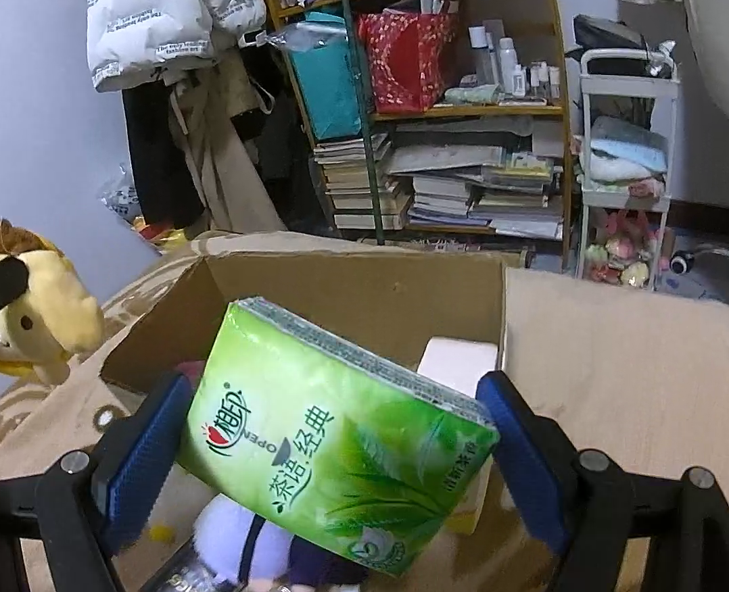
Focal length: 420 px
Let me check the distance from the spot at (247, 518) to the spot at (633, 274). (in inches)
around 37.5 in
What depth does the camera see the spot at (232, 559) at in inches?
around 7.7 in
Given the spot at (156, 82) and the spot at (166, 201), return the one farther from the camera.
the spot at (166, 201)
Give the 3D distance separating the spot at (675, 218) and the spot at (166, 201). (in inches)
around 59.9 in
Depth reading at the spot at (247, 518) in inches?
around 8.2 in
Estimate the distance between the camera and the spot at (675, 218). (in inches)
around 39.1 in
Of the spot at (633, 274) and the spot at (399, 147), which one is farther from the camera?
the spot at (399, 147)
